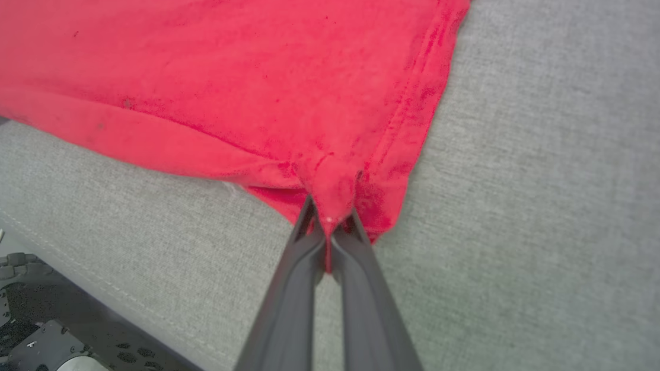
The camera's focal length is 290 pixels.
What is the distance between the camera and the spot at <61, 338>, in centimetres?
Estimated at 35.1 centimetres.
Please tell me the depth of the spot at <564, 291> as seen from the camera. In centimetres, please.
About 10.9 centimetres.
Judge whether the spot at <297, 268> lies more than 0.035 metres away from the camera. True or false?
true
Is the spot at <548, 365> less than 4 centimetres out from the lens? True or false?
false
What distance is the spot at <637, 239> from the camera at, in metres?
Its depth is about 0.108 metres.
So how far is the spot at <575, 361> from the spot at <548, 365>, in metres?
My estimate is 0.010 metres.
